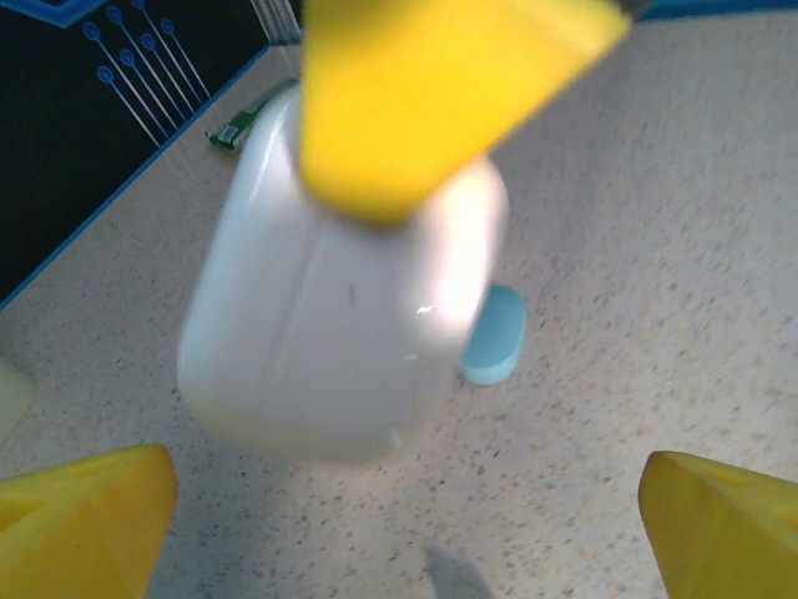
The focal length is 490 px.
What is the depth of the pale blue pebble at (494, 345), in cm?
28.6
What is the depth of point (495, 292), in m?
0.289
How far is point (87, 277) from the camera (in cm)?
45.3
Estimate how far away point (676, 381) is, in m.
0.254
